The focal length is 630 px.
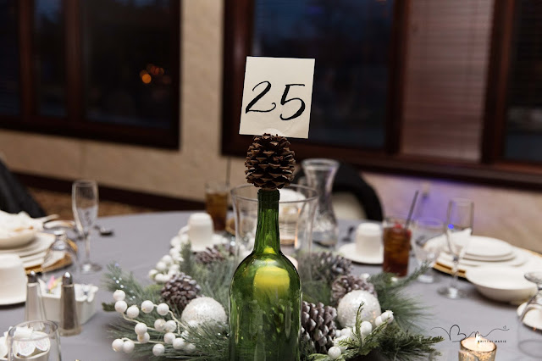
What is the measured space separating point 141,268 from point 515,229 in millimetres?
2695

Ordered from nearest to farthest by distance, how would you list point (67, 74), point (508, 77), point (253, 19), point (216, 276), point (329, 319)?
point (329, 319), point (216, 276), point (508, 77), point (253, 19), point (67, 74)

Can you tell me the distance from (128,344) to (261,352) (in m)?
0.23

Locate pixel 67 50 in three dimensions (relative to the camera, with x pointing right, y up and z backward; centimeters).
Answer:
(-168, 107, -517)

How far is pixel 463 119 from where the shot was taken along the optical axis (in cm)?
377

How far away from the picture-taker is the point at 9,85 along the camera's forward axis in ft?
18.7

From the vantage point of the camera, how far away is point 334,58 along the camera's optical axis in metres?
4.24

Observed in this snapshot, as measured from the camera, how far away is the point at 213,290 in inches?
44.8

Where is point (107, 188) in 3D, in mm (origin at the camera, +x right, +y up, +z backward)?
(-1320, -65, -5055)

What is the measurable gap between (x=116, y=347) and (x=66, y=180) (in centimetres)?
462

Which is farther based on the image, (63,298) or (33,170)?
(33,170)

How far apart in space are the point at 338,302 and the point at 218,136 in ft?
11.1

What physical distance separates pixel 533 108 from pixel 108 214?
10.1 ft

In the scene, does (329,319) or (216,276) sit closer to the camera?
(329,319)

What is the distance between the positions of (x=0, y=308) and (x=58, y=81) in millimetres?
4613

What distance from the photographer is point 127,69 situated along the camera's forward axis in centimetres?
521

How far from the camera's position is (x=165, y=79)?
16.0ft

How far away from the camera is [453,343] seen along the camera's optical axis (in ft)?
3.24

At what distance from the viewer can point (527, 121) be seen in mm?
3650

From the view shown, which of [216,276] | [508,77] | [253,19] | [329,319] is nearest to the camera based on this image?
[329,319]

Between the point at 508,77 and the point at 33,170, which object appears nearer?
the point at 508,77

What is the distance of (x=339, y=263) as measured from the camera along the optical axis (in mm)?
1244

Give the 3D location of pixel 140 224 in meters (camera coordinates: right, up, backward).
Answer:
(-0.39, -0.13, -1.86)
